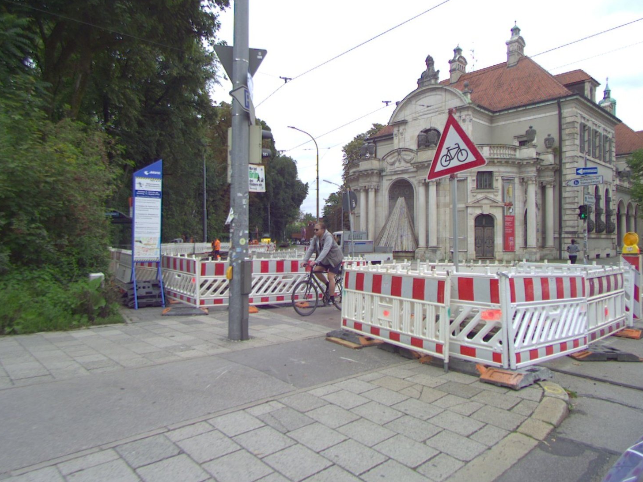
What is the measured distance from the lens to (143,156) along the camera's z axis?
36.6 metres

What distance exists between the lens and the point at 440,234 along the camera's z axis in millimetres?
33585

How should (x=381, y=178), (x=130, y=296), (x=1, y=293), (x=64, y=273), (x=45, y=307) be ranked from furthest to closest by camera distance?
(x=381, y=178)
(x=130, y=296)
(x=64, y=273)
(x=45, y=307)
(x=1, y=293)

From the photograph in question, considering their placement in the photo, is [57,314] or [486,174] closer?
[57,314]

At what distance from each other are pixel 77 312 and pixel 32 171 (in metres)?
2.73

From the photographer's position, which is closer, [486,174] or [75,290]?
[75,290]

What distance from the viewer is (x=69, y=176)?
30.4ft

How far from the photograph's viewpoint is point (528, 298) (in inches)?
196

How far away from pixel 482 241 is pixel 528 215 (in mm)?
5392

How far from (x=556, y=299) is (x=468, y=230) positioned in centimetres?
2847

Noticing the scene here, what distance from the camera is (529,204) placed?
1346 inches

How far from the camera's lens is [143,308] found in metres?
8.81

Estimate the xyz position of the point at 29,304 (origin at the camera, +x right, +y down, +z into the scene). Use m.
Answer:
(-4.78, 1.00, 6.87)

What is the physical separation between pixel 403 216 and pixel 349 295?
29.1 meters

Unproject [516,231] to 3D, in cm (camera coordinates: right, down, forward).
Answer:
(1404, -72, 3295)

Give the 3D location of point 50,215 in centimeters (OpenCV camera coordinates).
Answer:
(-568, -51, 880)

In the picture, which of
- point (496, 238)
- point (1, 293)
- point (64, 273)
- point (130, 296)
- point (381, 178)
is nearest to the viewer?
point (1, 293)

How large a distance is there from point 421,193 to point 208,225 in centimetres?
2844

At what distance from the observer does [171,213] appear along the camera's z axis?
4051 cm

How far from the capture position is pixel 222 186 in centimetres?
5607

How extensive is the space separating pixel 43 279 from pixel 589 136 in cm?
4086

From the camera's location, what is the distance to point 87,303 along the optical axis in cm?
730
